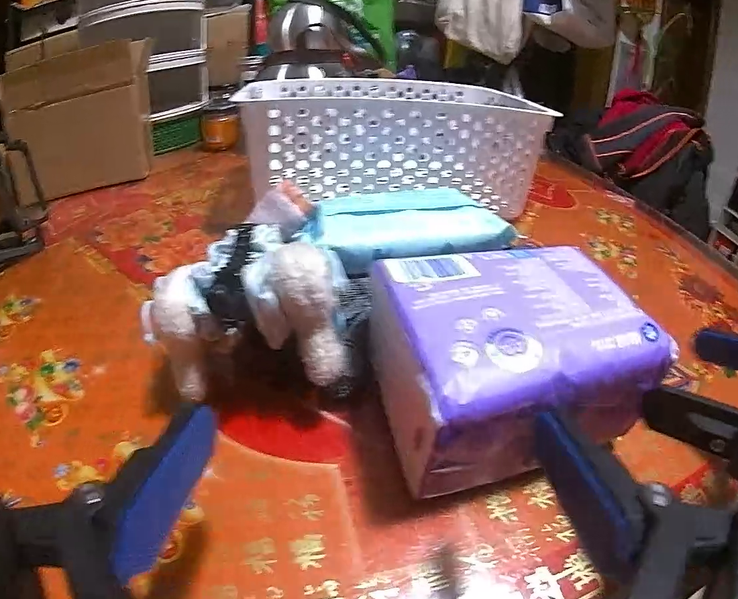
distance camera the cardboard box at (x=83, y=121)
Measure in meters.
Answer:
0.40 m
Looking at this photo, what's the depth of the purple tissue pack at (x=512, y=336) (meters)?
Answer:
0.14 m
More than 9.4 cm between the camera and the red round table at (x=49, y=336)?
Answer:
yes
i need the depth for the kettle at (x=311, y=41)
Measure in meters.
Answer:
0.48 m
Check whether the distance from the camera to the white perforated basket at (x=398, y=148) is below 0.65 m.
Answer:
yes
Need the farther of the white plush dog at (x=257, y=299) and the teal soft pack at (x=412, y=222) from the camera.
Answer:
the teal soft pack
